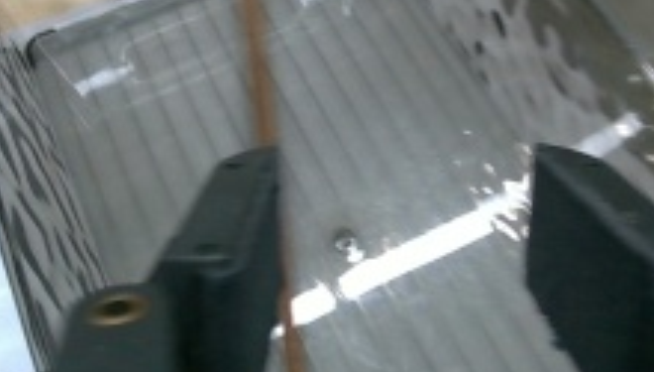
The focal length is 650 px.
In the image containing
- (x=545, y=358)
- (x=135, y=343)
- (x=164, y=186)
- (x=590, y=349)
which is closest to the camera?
(x=135, y=343)

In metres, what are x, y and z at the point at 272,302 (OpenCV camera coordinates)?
(-0.007, 0.016, 0.091)

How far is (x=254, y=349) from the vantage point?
0.271 feet

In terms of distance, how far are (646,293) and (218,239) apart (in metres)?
0.050

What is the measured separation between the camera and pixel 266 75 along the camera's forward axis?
0.241 metres

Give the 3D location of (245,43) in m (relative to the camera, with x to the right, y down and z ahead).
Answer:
(-0.031, -0.055, 0.247)

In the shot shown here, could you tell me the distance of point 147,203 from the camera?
0.223m

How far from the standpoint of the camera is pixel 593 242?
8.2cm

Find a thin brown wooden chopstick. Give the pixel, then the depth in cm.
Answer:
[260,87], 23.9 cm

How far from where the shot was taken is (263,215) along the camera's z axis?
0.286 ft

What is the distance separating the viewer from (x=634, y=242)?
0.073m

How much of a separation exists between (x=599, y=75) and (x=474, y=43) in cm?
6.5

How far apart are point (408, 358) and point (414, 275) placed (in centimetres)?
2.6

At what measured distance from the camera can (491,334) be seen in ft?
0.665

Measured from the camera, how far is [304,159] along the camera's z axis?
22.8 centimetres

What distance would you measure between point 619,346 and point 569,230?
18 mm

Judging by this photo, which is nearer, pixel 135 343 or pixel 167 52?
pixel 135 343

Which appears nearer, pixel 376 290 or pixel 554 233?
pixel 554 233
